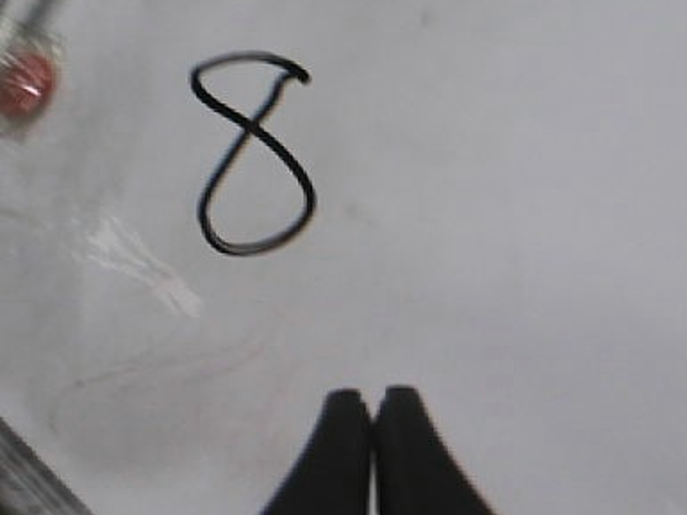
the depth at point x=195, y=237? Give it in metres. Approx. 0.317 metres.
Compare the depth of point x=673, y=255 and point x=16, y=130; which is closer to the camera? Point x=673, y=255.
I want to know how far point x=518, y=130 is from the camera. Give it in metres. Approx. 0.289 metres.
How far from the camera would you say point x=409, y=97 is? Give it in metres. Approx. 0.305 metres.
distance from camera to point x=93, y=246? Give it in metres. Approx. 0.329 metres.
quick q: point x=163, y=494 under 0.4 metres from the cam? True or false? True.
